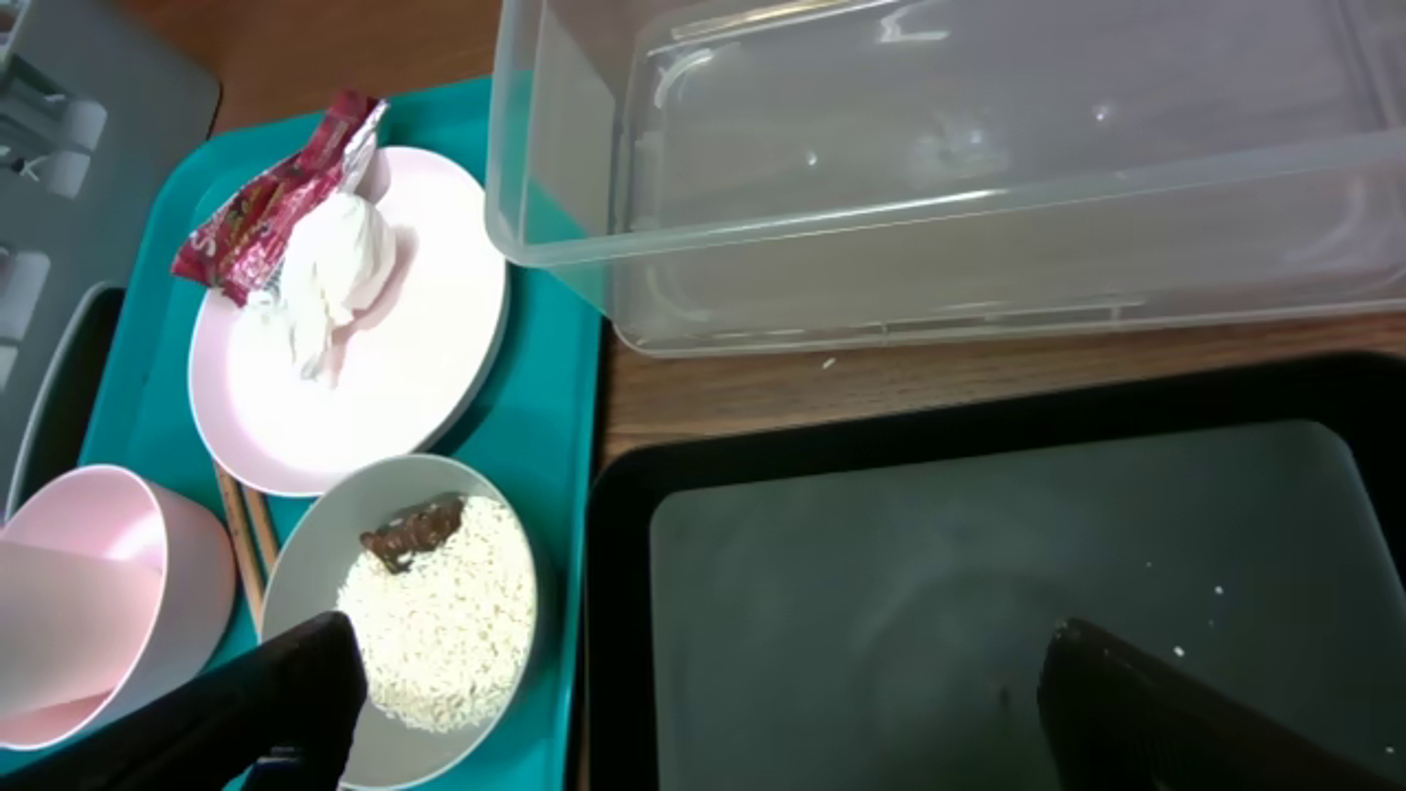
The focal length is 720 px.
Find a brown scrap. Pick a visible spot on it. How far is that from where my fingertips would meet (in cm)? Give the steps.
Where the fingertips would meet: pixel (695, 654), depth ≈ 9.5 cm
Brown scrap: pixel (414, 528), depth ≈ 29.0 cm
Forward = object depth − fingertip depth = 29.0 − 9.5 = 19.5 cm
Right of the fingertips ≈ -11.5 cm
Down from the fingertips ≈ 2.1 cm
Total distance = √(forward² + right² + down²) = √(19.5² + (-11.5)² + 2.1²) = 22.7 cm
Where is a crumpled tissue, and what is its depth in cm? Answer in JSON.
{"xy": [332, 264], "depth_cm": 33.9}
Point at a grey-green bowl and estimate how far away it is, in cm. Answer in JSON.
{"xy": [332, 517], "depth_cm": 29.1}
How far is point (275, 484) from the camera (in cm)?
33.1
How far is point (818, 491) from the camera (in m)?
0.277
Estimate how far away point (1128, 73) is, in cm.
29.1
